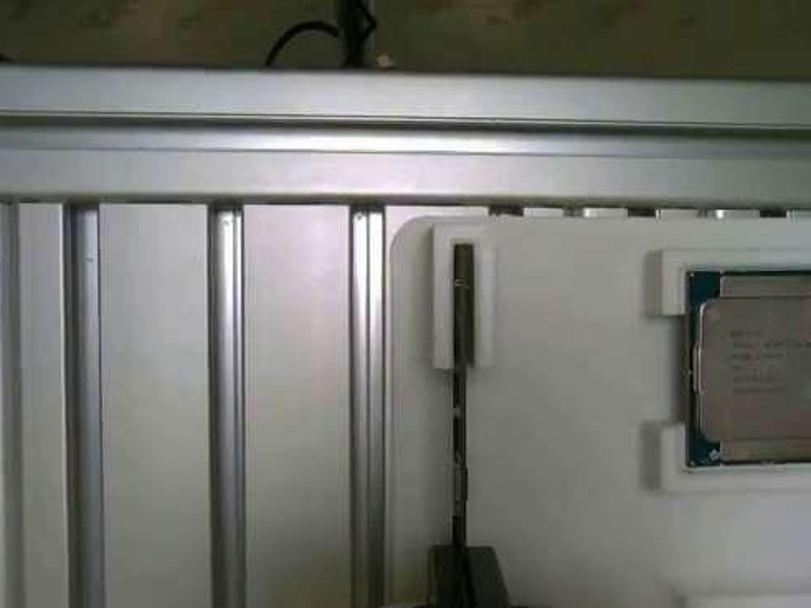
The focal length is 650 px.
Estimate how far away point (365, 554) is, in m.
0.18
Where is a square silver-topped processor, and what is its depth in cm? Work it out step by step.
Pixel: (773, 356)
Edges: (773, 296), (773, 440)
Size in the image = 440 - 296 = 144 px
Physical size ≈ 3.7 cm
Depth = focal length * physical size / size in the image = 650 * 3.7 / 144 = 16.7 cm
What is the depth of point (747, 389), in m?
0.16
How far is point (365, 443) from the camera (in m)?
0.18
